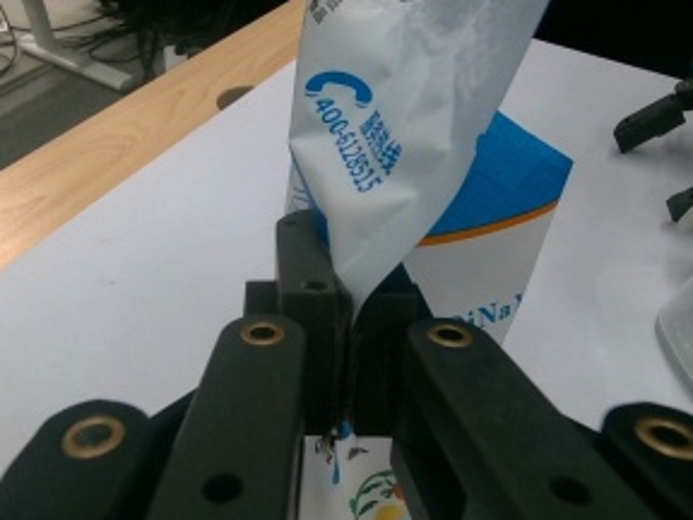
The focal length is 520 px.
Tell me how far into the scene point (x=32, y=239) sits, measured from the camera. Answer in inches. Round it.
Answer: 12 inches, roughly.
Determine whether point (x=374, y=410) or point (x=371, y=509) is closer to the camera.
Answer: Point (x=374, y=410) is closer.
Is point (x=157, y=249) in excess of 20 inches from the lens? Reply YES or NO.
Answer: NO
Point (x=66, y=56) and point (x=143, y=78): distance, in inches? Round it.
Answer: Estimated: 11 inches.
Which is closest to the camera between point (x=157, y=338) and point (x=66, y=56)?
Answer: Going with point (x=157, y=338).
Depth estimate for point (x=143, y=78), please. Answer in inches. Round it.
Answer: Looks like 63 inches.
what's the real distance point (x=32, y=239) to point (x=157, y=338)
Answer in inches. Round it.
Answer: I'd say 5 inches.
